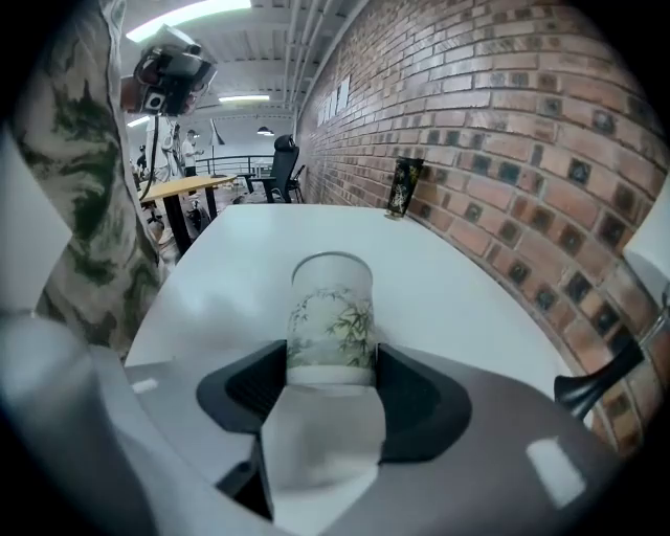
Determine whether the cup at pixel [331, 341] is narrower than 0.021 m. No
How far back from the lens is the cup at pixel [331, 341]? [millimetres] The camera sees the cup at pixel [331, 341] at a depth of 79 mm.
